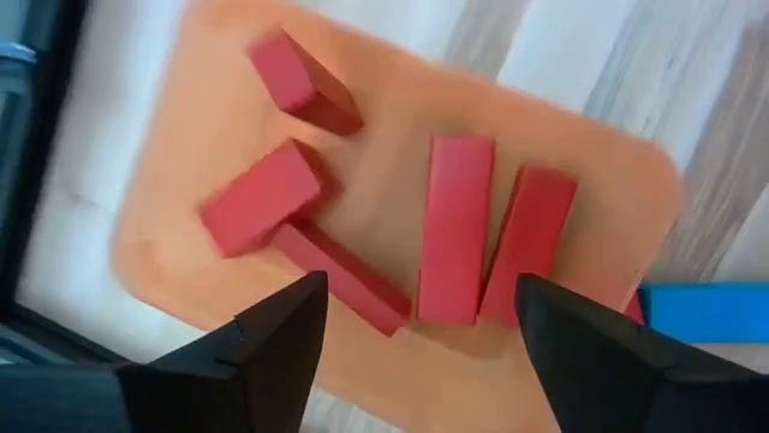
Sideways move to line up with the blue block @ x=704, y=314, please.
right: 13.2 cm
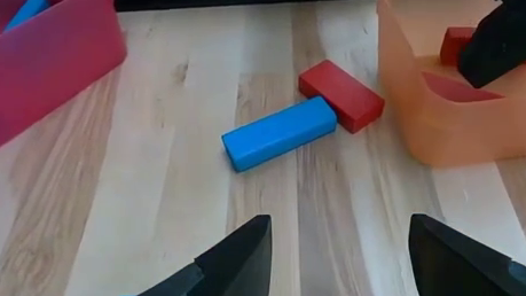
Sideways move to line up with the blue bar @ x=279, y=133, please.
left: 2.7 cm
